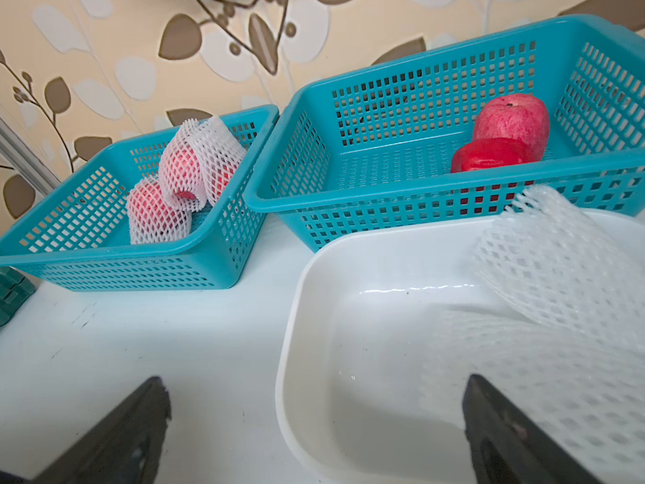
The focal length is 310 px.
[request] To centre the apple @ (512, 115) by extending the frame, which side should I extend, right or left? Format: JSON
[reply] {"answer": "right"}
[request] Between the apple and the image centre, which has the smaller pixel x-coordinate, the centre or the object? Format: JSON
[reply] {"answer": "the centre"}
